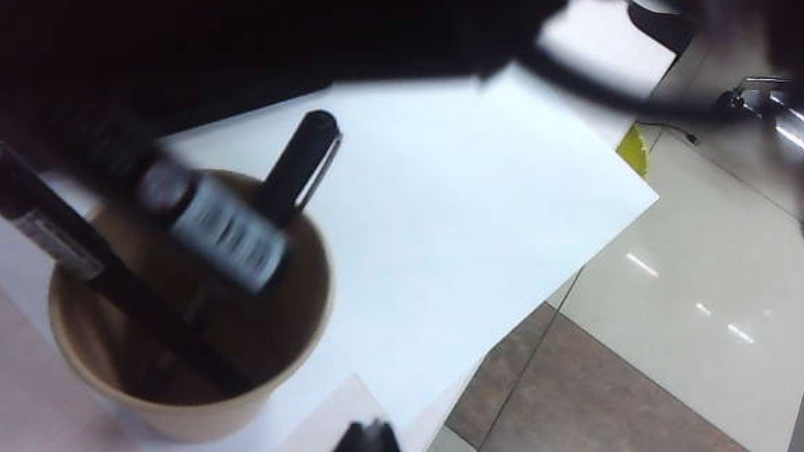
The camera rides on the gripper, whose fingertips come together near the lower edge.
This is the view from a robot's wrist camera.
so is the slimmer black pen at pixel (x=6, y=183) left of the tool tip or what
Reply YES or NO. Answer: YES
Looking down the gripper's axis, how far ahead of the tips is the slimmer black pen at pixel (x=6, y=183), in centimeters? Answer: 6.5 cm
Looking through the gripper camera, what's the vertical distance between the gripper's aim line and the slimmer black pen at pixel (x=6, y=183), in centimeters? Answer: 0.8 cm up
